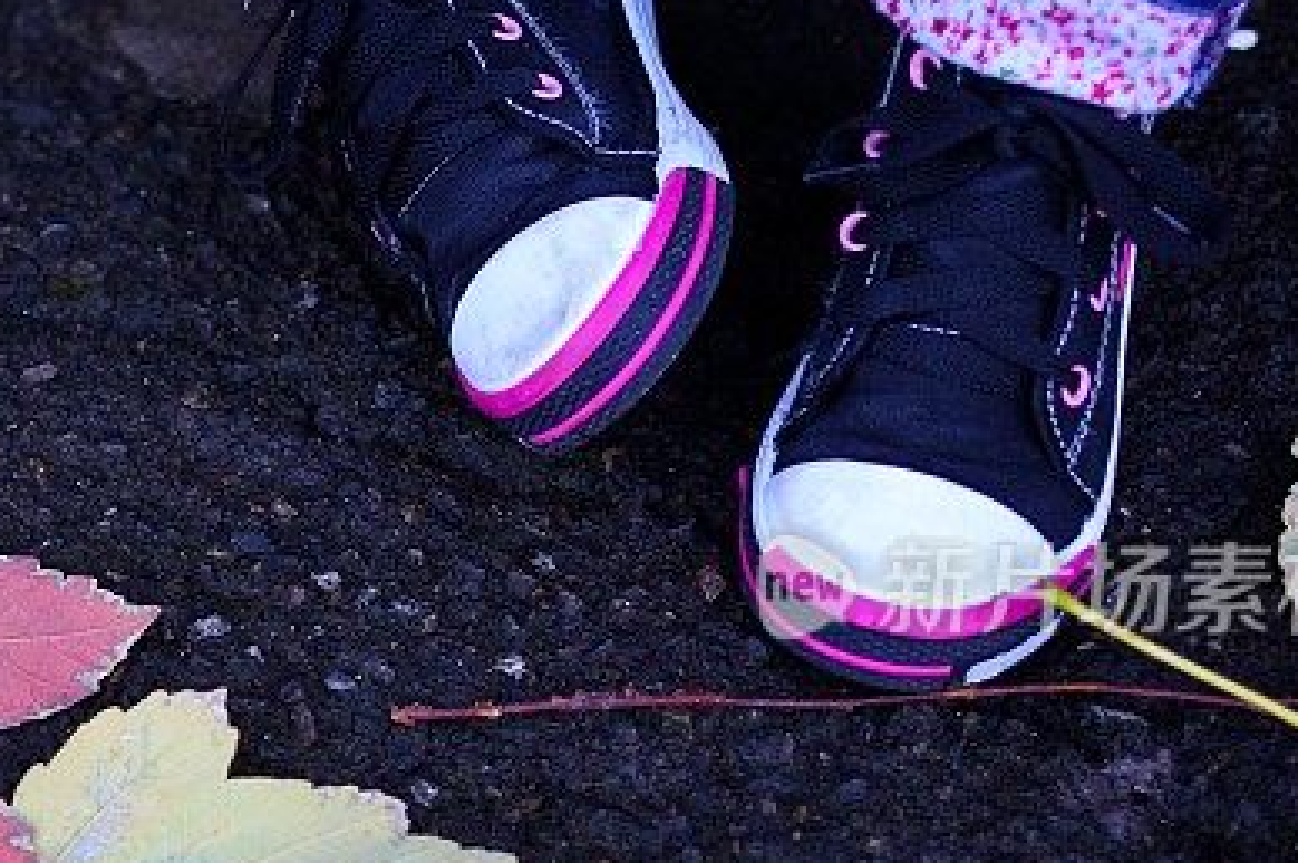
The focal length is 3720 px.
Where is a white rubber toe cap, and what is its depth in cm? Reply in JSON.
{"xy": [901, 533], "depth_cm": 75.4}
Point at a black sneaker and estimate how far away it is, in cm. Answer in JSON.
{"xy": [961, 376], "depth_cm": 77.1}
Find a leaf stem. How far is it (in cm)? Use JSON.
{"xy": [801, 700], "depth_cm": 76.6}
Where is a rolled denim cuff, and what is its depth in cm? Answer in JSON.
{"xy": [1035, 1], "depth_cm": 76.0}
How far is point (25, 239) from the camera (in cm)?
86.3
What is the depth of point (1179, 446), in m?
0.813
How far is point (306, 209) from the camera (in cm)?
87.3
